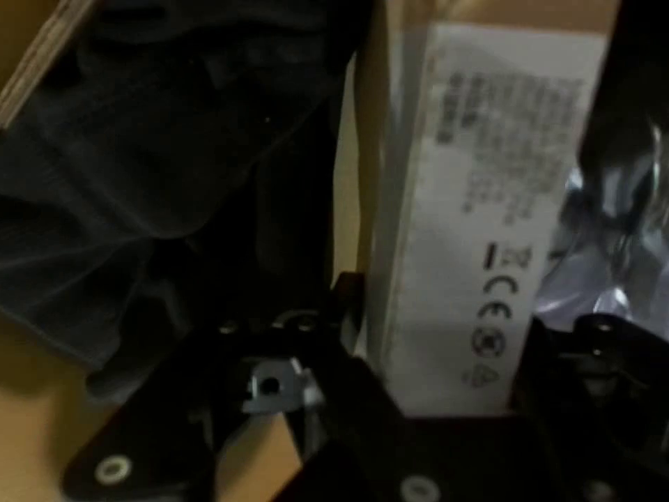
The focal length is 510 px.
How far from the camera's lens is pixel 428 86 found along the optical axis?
0.085 m

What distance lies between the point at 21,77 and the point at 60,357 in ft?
0.436

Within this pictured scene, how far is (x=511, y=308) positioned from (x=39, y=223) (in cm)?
15.2

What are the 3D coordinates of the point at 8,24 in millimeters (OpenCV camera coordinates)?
(-163, -113, 244)

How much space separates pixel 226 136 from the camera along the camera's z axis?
0.179 metres

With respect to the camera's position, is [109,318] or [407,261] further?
[109,318]

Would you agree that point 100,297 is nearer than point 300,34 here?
No

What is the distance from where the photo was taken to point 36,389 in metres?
0.218

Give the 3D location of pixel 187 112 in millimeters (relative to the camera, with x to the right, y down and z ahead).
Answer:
(-49, -46, 166)

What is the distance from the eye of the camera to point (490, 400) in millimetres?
109

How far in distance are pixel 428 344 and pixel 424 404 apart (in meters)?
0.015

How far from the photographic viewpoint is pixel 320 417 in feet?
0.296

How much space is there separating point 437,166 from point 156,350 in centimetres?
14.9

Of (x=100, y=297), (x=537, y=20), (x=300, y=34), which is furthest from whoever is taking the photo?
(x=100, y=297)

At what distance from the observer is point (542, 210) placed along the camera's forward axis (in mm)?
93

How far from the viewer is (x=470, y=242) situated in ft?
0.316

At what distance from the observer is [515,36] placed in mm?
81
